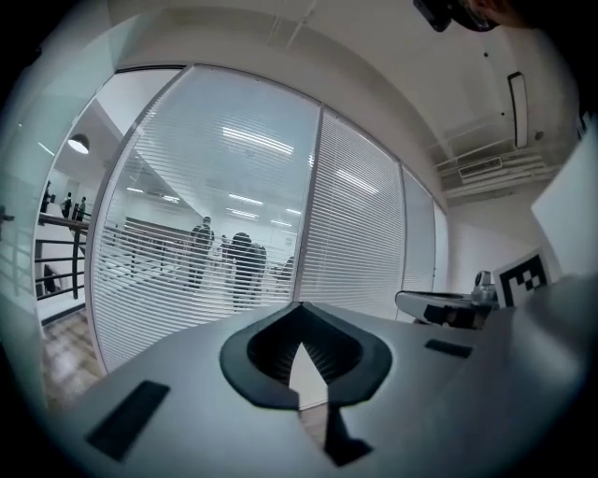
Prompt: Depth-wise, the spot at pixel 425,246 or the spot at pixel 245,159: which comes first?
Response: spot at pixel 245,159

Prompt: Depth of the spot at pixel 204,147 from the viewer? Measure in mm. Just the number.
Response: 532

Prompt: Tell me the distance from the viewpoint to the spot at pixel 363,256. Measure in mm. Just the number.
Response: 910

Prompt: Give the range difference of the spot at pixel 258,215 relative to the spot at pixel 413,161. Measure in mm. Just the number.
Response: -696

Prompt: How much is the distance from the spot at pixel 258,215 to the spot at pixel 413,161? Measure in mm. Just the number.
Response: 1934

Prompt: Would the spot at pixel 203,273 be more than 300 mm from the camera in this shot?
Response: yes

